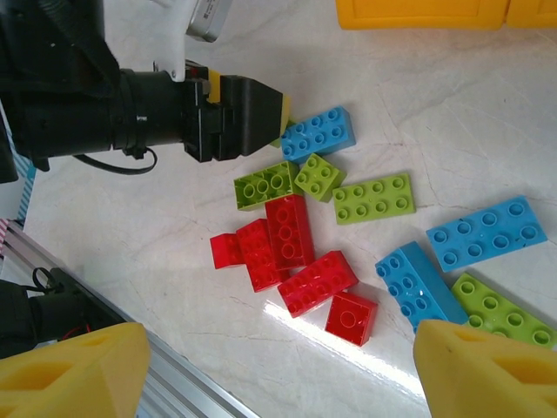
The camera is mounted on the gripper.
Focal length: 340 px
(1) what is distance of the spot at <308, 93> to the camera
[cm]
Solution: 32.9cm
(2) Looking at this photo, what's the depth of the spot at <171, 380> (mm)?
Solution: 395mm
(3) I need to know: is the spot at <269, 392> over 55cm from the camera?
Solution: no
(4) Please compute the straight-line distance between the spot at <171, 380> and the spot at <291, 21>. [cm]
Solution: 41.7cm
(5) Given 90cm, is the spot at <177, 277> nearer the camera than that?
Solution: yes
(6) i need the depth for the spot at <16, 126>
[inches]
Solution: 8.3in
